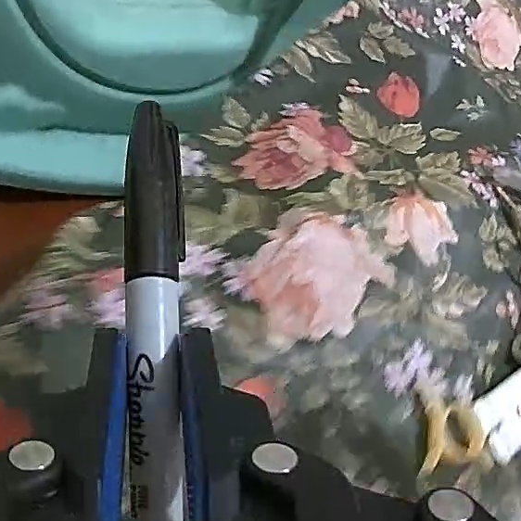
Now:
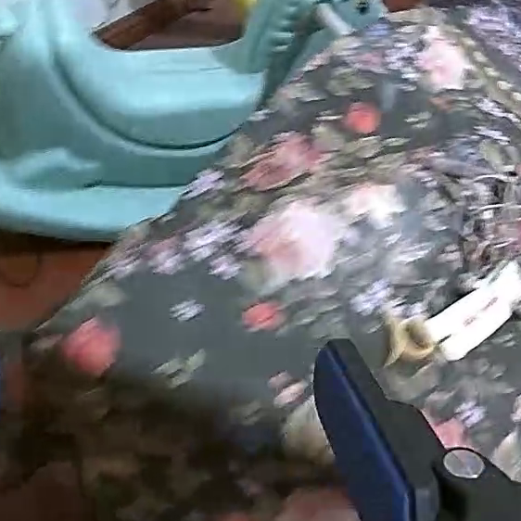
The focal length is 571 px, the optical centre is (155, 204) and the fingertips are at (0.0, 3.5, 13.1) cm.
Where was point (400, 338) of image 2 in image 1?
[442, 432]
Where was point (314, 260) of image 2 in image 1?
[333, 312]
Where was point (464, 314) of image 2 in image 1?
[520, 394]
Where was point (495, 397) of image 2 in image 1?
out of view
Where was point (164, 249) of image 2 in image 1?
[111, 287]
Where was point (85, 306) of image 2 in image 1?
out of view
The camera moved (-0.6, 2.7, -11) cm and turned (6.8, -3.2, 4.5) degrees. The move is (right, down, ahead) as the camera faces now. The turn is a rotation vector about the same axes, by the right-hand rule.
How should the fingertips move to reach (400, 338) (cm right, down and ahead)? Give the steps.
In image 1: (442, 432)
Lens distortion: too large to triangulate
Depth by eye ≈ 27.5 cm
Right of the camera ≈ 12.9 cm
Down from the camera ≈ 7.1 cm
From the fingertips = (right, down, depth) - fingertips = (12.9, 7.1, 27.5) - (0.0, 3.5, 13.1) = (12.9, 3.6, 14.4) cm
Between the fingers? no
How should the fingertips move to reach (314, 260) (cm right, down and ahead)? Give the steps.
In image 1: (333, 312)
Lens distortion: small
Without the rotation = (333, 312) rotated by (-6.8, 3.2, -4.5) degrees = (386, 371)
Shift in y = 371 - 260 = 111 px
Pixels from centre = 371 - 204 = 167 px
Depth = (focal length · move down - pixels from centre · move ahead) / shift = (571 · 2.7 - 167 · (-11)) / 111 = (1541.7 - (-1837)) / 111 = 3378.7 / 111 = 30.4 cm
Right of the camera ≈ 8.8 cm
Down from the camera ≈ 3.1 cm
From the fingertips = (right, down, depth) - fingertips = (8.8, 3.1, 30.4) - (0.0, 3.5, 13.1) = (8.8, -0.4, 17.3) cm
Between the fingers? no
